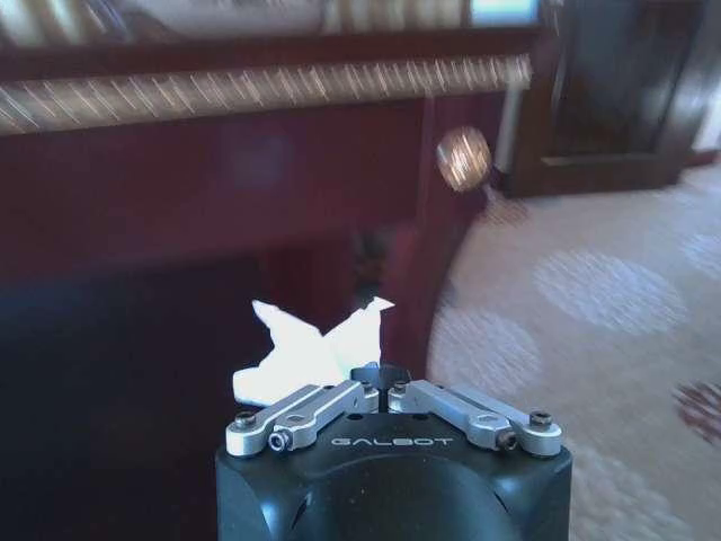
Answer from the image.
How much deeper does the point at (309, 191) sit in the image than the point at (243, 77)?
Around 2.0 in deeper.
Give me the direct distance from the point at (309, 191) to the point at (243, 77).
About 3.4 in, straight-line.
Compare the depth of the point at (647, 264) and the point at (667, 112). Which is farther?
The more distant is the point at (667, 112).
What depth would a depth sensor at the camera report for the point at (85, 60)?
Its depth is about 9.3 in.
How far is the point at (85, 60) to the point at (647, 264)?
68.5 in or so.
